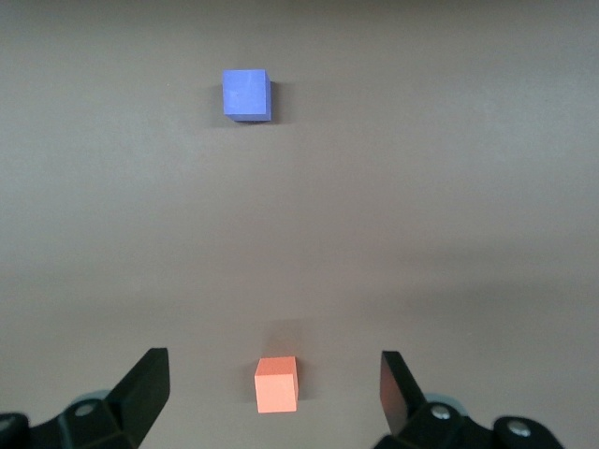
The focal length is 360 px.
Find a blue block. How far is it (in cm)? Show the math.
Pixel: (246, 88)
Edge pixels: (247, 69), (247, 121)
Size in the image = 121 - 69 = 52 px
Physical size ≈ 6.9 cm
Depth = focal length · physical size / size in the image = 360 · 6.9 / 52 = 47.8 cm
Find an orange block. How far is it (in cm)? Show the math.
Pixel: (275, 378)
Edge pixels: (274, 357), (278, 411)
Size in the image = √((278 - 274)² + (411 - 357)²) = 54 px
Physical size ≈ 8.3 cm
Depth = focal length · physical size / size in the image = 360 · 8.3 / 54 = 55.3 cm
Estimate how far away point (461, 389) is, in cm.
61.5
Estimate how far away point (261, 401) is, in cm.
56.9
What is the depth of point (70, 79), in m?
0.563
